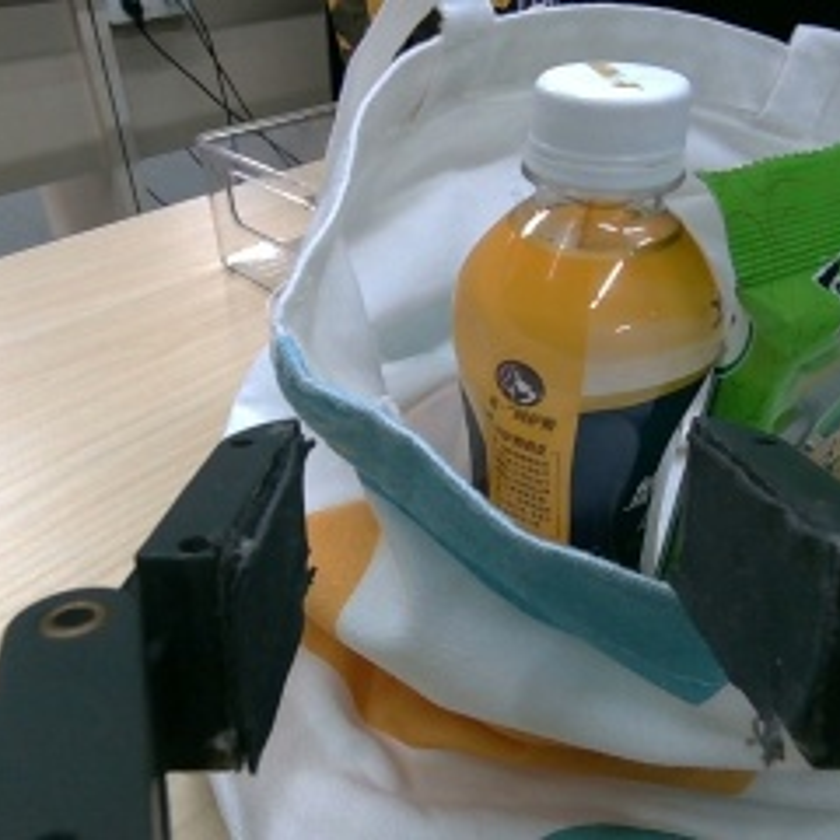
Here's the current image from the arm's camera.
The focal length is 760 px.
### Checking: how far is the bottle at pixel x=586, y=288 from the white cap at pixel x=610, y=110?
Approximately 3.3 centimeters.

### Jaw opening for the white cap?
Approximately 2.9 centimeters.

### What's the z-distance of the bottle from the camera?
Approximately 15.1 centimeters.

